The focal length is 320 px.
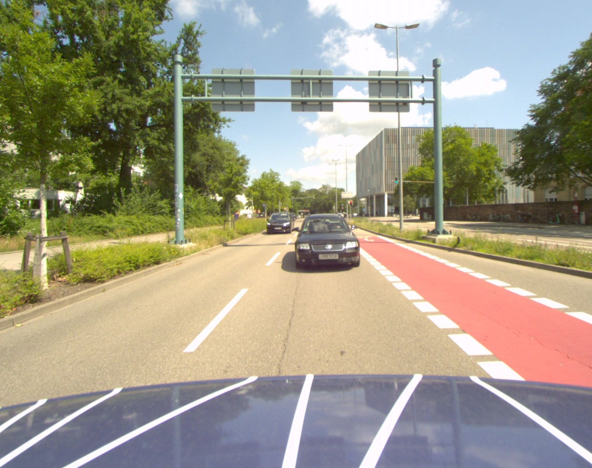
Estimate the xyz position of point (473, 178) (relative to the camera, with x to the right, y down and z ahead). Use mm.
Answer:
(29584, -9247, 51535)

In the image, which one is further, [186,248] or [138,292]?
[186,248]

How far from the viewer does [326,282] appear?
297 inches

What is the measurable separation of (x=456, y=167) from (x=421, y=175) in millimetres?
5687

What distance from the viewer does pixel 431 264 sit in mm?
9202

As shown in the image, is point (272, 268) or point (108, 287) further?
point (272, 268)

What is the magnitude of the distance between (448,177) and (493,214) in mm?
9445

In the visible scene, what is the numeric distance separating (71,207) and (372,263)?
124 ft

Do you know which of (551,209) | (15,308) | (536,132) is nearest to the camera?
(15,308)

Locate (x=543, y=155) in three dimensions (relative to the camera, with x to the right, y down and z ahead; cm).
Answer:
(2106, -668, 2586)

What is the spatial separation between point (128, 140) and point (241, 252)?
48.1 feet

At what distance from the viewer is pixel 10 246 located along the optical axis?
41.7 feet

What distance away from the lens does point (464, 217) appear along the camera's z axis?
148ft

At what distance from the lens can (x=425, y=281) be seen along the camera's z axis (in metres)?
7.18

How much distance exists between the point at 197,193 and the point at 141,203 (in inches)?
532

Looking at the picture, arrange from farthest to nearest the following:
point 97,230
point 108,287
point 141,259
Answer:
point 97,230, point 141,259, point 108,287

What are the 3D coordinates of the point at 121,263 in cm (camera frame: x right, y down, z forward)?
(-444, 73, 844)

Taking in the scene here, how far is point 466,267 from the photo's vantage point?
847 cm

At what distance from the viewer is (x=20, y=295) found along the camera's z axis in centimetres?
576

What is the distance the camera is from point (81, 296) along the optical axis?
22.3ft

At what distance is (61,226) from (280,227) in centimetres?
1260

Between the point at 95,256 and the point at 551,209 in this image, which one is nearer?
the point at 95,256

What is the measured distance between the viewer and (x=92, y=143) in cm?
2196
